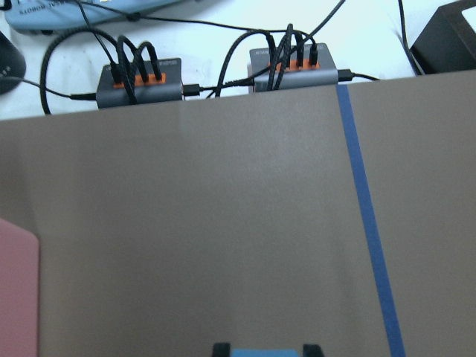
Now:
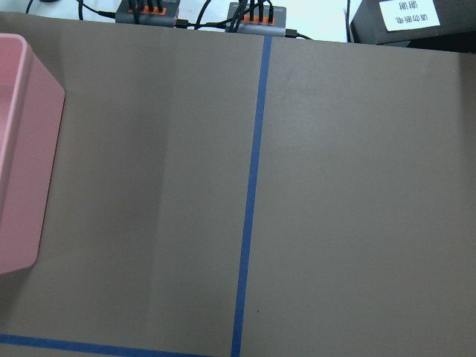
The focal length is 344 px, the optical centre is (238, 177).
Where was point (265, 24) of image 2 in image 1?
[306, 69]
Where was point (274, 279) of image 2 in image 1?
out of view
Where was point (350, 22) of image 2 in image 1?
[411, 46]
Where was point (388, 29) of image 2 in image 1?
out of view
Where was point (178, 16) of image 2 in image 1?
[184, 81]
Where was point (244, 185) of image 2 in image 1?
[381, 343]
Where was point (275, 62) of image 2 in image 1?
[363, 122]
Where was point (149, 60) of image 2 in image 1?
[168, 157]
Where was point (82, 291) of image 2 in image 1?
out of view
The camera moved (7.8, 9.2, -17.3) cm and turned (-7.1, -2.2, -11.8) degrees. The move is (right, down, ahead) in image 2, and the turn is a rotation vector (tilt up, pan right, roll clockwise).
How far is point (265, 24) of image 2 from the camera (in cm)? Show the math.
Match in image 1: (306, 69)
Lens distortion: small
Corrected for the turn = (306, 69) rotated by (7.1, 2.2, 11.8) degrees = (350, 38)
Shift in x = 350 − 265 = 85 px
Pixels from centre = 350 − 238 = 112 px
Depth = (focal length × move right − pixels from centre × move ahead) / shift = (344 × 7.8 − 112 × (-17.3)) / 85 = (2683.2 − (-1937.6)) / 85 = 4620.8 / 85 = 54.4 cm
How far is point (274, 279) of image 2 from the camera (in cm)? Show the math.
Match in image 1: out of view, so can't triangulate
Estimated depth ≈ 39.6 cm
